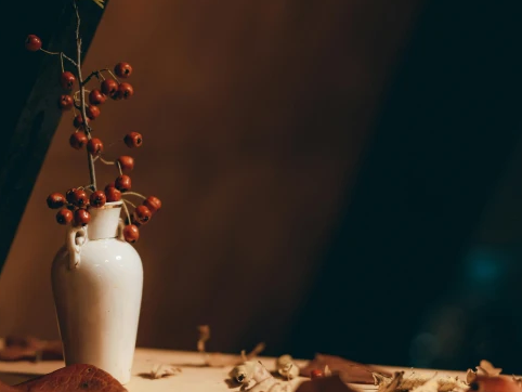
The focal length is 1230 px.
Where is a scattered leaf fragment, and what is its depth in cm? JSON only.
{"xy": [48, 389], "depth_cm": 69.4}
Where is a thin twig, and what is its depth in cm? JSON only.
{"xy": [81, 92], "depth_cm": 74.6}
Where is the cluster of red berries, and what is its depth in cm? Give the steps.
Location: (93, 146)
Edge pixels: (37, 36), (126, 239)
Span in pixels = sqrt((126 - 37)^2 + (239 - 36)^2) = 222 px
True span ≈ 13.4 cm
Depth = focal length * true span / span in pixels = 1230 * 13.4 / 222 = 74.2 cm
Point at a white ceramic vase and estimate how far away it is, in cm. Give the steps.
Location: (98, 292)
Edge pixels: (95, 208), (102, 368)
Span in pixels = sqrt((102 - 95)^2 + (368 - 208)^2) = 160 px
True span ≈ 9.6 cm
Depth = focal length * true span / span in pixels = 1230 * 9.6 / 160 = 73.8 cm
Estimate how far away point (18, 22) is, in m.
0.752
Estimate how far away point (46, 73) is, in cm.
75.5
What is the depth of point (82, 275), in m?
0.723
